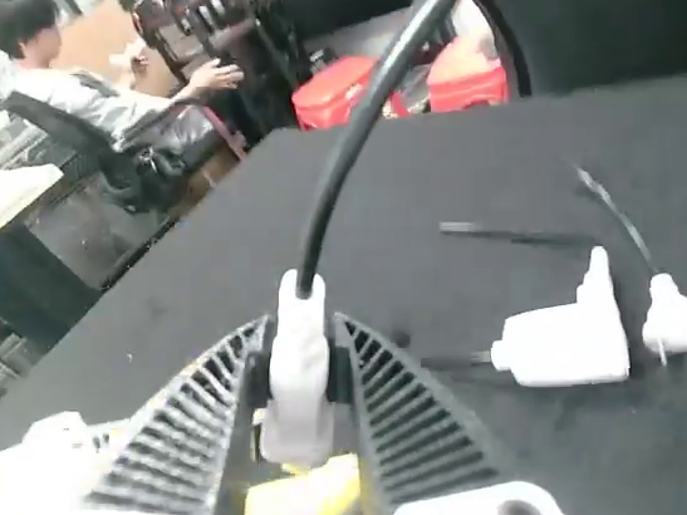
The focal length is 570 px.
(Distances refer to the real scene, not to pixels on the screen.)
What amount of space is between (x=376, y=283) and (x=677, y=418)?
0.210 metres

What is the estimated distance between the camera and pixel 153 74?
2153mm

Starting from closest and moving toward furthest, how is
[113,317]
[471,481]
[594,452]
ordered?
[471,481] → [594,452] → [113,317]

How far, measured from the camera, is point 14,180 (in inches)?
49.68

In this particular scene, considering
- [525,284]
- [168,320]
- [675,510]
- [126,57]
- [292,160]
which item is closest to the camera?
[675,510]

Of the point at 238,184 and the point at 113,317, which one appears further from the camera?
the point at 238,184

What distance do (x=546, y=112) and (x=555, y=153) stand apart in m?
0.065

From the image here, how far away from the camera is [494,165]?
0.437 metres

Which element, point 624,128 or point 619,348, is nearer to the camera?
point 619,348

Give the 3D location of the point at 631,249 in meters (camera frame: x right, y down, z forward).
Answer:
(0.154, -0.004, 0.306)

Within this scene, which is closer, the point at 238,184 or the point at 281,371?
the point at 281,371

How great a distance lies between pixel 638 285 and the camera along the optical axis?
0.939ft

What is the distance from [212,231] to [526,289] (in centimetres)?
39.8

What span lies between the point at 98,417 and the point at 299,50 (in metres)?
1.820

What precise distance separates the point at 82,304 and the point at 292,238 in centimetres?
130.4

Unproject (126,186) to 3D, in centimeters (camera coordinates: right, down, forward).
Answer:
(-67.3, -22.0, 177.1)

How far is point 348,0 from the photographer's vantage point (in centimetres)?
206.5

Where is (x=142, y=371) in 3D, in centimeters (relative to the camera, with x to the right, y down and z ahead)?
(-16.8, 9.5, 47.9)

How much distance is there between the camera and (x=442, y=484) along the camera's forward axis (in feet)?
0.280

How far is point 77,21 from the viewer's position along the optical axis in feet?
6.663

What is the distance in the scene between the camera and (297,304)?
126 mm

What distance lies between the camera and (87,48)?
2.056m

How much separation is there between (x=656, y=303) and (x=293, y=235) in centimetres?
32.2
